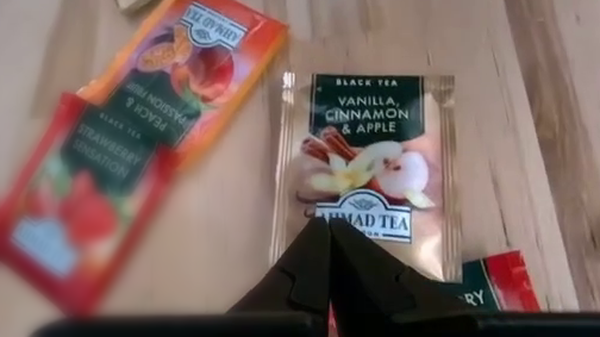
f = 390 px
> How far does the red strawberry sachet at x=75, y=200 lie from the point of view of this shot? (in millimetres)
155 millimetres
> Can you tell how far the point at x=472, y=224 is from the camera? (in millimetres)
134 millimetres
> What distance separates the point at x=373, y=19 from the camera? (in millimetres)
161 millimetres
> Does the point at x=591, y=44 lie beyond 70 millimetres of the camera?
yes
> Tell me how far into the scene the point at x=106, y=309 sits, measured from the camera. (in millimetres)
147 millimetres
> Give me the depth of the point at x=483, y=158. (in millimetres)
139 millimetres
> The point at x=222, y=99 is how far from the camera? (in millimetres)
158 millimetres
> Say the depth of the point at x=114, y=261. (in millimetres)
149 millimetres
